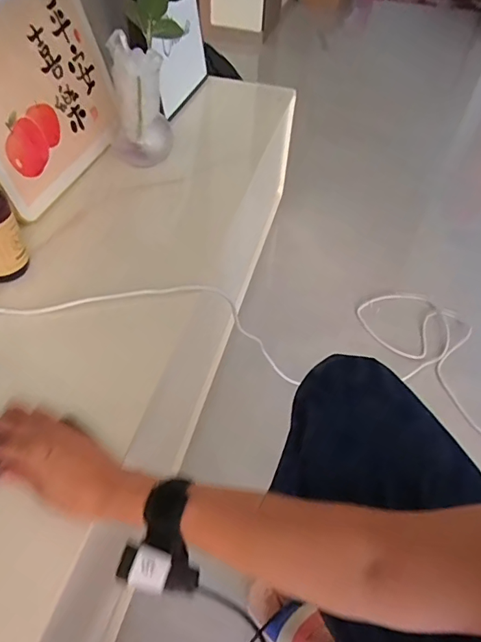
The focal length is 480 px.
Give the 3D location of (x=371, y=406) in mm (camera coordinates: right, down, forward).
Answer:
(118, 77, 426)

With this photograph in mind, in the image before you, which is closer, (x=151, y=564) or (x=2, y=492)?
(x=151, y=564)

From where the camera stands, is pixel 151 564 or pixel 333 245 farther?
pixel 333 245

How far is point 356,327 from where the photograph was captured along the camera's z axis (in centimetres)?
121.1

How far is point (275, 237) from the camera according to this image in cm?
132.7

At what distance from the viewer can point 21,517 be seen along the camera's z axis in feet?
1.573

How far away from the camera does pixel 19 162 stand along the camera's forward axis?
76.3 cm

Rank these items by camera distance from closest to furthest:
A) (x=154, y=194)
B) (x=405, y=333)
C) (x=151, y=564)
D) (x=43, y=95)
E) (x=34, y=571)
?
(x=151, y=564) → (x=34, y=571) → (x=43, y=95) → (x=154, y=194) → (x=405, y=333)

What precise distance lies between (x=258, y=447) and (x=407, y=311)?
0.543 m

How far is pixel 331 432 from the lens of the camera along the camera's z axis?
1.376 ft

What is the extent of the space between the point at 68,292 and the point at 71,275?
0.035m

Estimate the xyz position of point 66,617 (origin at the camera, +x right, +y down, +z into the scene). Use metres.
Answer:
(-0.232, 0.395, 0.620)

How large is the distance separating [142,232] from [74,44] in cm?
36.3

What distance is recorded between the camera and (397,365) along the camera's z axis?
1.194 m

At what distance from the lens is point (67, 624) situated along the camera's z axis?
616 mm

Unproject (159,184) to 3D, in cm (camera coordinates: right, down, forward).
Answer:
(-16.9, -28.4, 100.8)

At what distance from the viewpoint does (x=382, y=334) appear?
125.9 centimetres

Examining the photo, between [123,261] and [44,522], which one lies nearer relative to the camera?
[44,522]

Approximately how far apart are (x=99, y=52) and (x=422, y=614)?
3.391ft

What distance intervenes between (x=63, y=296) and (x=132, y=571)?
0.709m

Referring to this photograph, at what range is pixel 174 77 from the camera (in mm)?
1237

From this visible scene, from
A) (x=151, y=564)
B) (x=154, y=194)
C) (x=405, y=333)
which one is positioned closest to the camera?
(x=151, y=564)

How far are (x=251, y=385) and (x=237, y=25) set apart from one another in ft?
7.366
